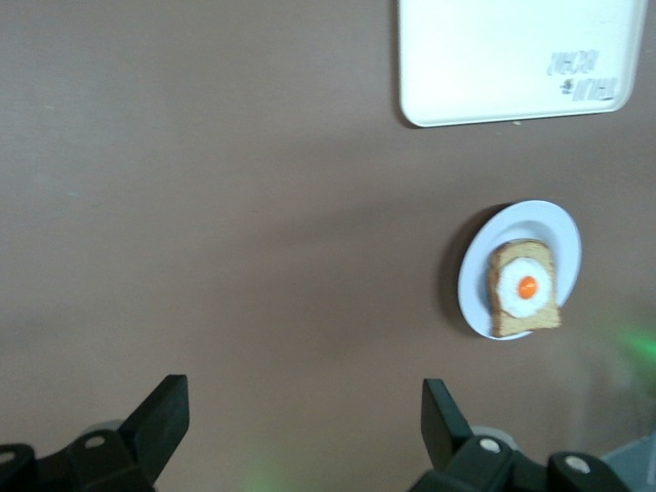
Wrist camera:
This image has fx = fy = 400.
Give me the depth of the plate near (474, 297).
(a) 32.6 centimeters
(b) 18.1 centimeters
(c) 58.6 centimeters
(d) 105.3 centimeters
c
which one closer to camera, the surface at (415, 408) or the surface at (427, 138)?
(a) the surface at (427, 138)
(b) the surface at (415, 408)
a
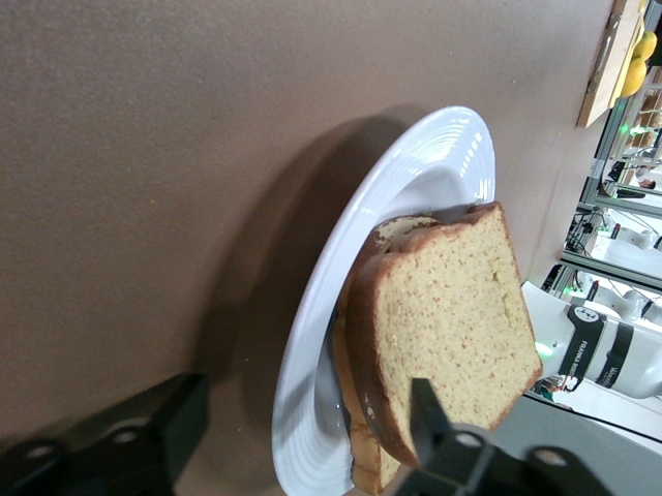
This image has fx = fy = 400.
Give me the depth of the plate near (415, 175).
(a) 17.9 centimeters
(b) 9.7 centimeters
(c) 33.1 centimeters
a
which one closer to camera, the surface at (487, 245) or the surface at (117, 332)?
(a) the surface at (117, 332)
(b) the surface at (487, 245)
a
